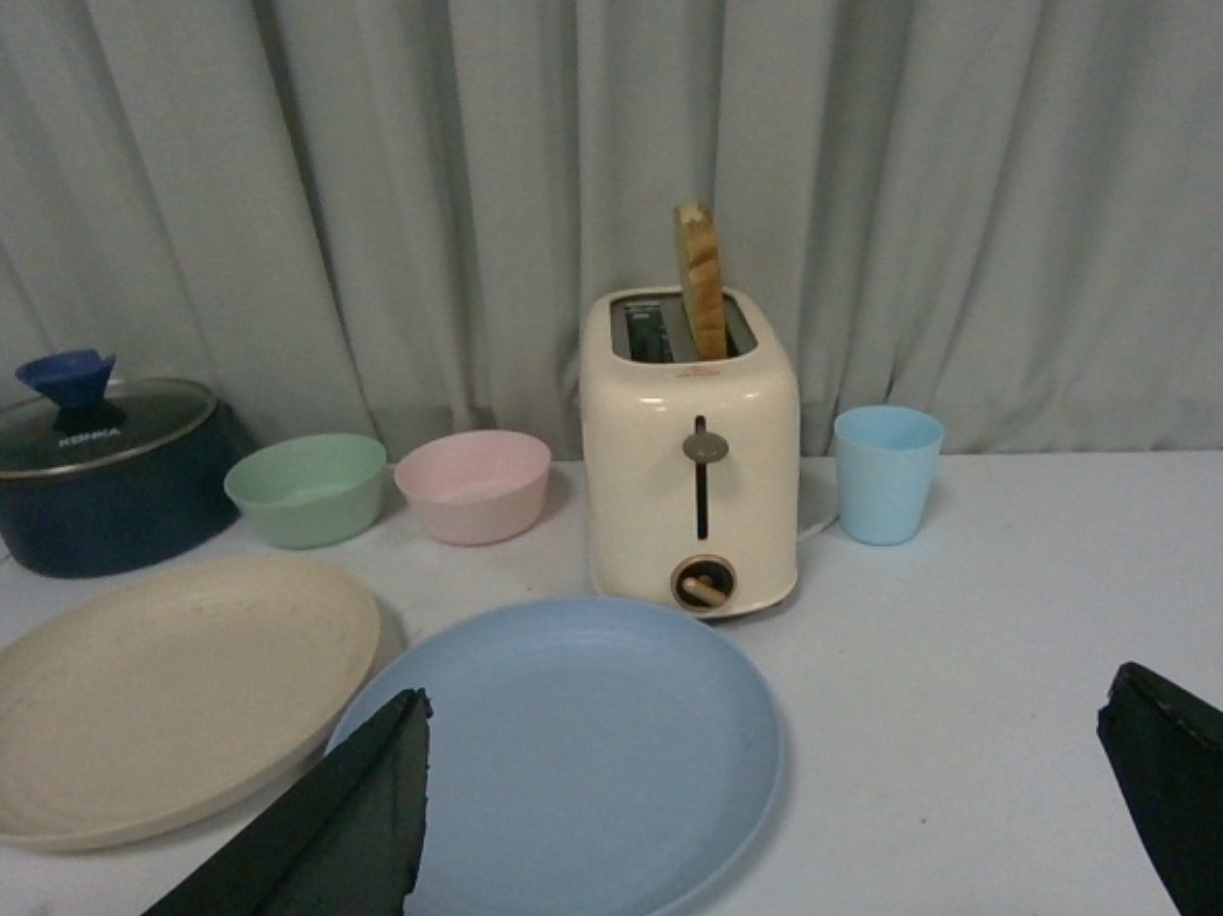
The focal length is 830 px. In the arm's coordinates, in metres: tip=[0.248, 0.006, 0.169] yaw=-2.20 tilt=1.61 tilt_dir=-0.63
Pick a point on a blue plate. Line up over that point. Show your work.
Blue plate: pixel (572, 759)
Spot straight below the gripper: below the picture
Error right in the picture ~ -0.064 m
Error up in the picture ~ 0.239 m
Picture right, in the arm's axes = (cos(yaw), sin(yaw)) = (cos(-2.20), sin(-2.20)) = (-0.589, -0.808)
Picture up, in the arm's axes = (-sin(yaw), cos(yaw)) = (0.808, -0.589)
Move = error right * picture right + error up * picture up = -0.064 * (-0.589, -0.808) + 0.239 * (0.808, -0.589) = (0.231, -0.089) m
Target = tip + move = (0.248, 0.006) + (0.231, -0.089) = (0.479, -0.083) m
Length of the move = sqrt(0.231**2 + (-0.089)**2) = 0.248 m
Lined up before moving (within 0.02 m)? 0.248 >= 0.02, so no
